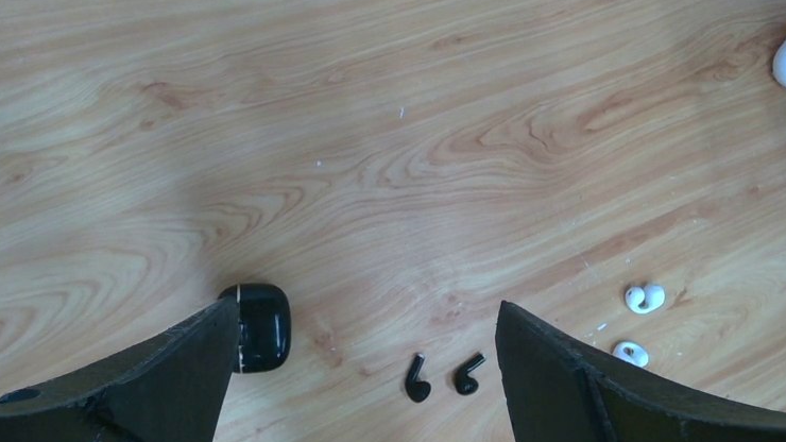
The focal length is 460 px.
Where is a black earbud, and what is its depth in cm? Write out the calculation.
Position in the image: (416, 387)
Opposite edges: (412, 361), (421, 401)
Apparent span = √((421 − 412)² + (401 − 361)²) = 41 px
Actual span ≈ 2.8 cm
Distance = focal length × actual span / apparent span = 460 × 2.8 / 41 = 31.4 cm
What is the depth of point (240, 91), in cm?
27.7
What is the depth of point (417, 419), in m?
0.32
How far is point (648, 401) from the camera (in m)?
0.08
